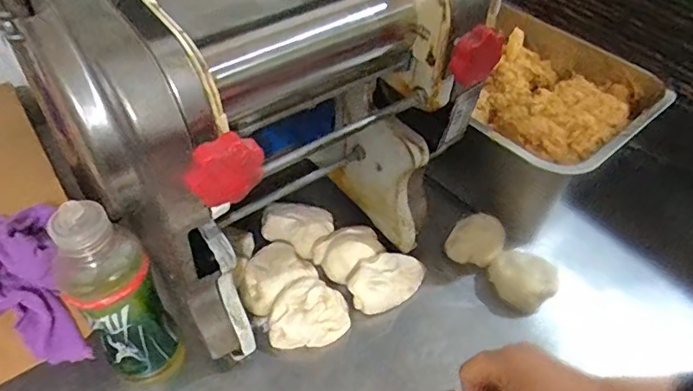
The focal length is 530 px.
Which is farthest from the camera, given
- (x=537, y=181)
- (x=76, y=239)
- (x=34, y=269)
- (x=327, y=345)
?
(x=537, y=181)

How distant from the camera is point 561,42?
733 mm

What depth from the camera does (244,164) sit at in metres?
0.302

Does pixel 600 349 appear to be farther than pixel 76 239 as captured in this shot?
Yes

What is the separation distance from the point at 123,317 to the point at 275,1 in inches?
11.73

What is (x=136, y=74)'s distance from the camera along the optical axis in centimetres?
28.9

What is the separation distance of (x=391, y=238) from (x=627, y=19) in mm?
443

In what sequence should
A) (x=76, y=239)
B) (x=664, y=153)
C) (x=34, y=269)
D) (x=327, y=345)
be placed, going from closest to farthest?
(x=76, y=239), (x=34, y=269), (x=327, y=345), (x=664, y=153)

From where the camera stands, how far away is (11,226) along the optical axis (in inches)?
19.76

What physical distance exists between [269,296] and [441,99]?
0.284 metres

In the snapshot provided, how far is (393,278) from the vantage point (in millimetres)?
585

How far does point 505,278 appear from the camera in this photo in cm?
61.8

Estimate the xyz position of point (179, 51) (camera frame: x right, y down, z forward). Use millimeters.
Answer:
(-94, -81, 297)

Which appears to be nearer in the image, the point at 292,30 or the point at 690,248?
the point at 292,30

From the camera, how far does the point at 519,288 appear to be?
604 mm

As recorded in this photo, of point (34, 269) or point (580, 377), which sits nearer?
point (580, 377)

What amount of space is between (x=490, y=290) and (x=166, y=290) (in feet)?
1.188

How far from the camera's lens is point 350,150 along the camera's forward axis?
60.4 centimetres

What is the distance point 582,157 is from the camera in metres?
0.584

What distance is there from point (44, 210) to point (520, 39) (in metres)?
0.622

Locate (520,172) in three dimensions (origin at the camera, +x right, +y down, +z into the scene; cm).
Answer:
(22.0, -2.9, 66.5)

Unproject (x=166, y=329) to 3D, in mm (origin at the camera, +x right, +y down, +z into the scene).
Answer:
(-178, 132, 519)

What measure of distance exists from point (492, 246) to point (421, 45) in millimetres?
303
